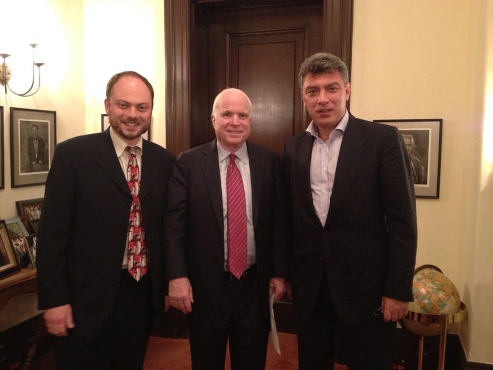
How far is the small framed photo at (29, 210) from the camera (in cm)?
273.2
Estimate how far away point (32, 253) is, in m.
2.523
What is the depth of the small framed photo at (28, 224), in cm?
264.6
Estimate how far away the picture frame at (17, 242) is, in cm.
248.4
